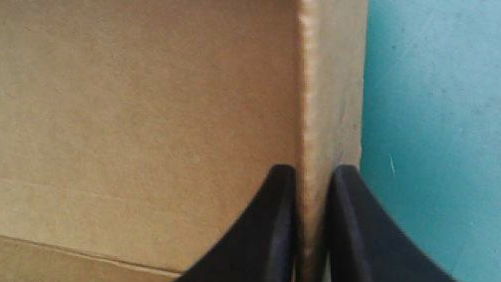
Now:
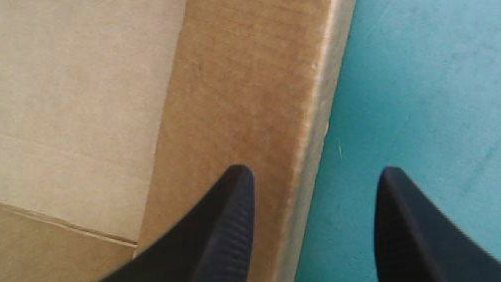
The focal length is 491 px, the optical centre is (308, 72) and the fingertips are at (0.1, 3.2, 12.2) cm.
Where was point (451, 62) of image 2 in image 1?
out of view
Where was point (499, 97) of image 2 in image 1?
out of view
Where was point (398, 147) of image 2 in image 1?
[455, 161]
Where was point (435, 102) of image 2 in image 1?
[490, 110]
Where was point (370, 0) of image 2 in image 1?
[412, 8]
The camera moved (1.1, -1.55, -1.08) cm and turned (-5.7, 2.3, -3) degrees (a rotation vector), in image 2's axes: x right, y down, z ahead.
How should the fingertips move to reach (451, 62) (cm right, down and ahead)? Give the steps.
Match in image 1: out of view, so can't triangulate
Depth: about 23.6 cm
Right of the camera = (x - centre x) * depth / focal length = (451 - 308) * 23.6 / 491 = 6.9 cm
Down from the camera = (y - centre y) * depth / focal length = (62 - 72) * 23.6 / 491 = -0.5 cm
From the fingertips = (right, down, depth) - fingertips = (6.9, -0.5, 23.6) - (0.1, 3.2, 12.2) = (6.8, -3.7, 11.4) cm
Would the fingertips close on that exact spot? no
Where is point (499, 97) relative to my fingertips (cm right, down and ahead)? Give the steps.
Match in image 1: out of view, so can't triangulate
Depth: about 23.3 cm
Right of the camera = (x - centre x) * depth / focal length = (499 - 308) * 23.3 / 491 = 9.1 cm
Down from the camera = (y - centre y) * depth / focal length = (97 - 72) * 23.3 / 491 = 1.2 cm
From the fingertips = (right, down, depth) - fingertips = (9.1, 1.2, 23.3) - (0.1, 3.2, 12.2) = (9.0, -2.0, 11.1) cm
Would the fingertips close on that exact spot? no
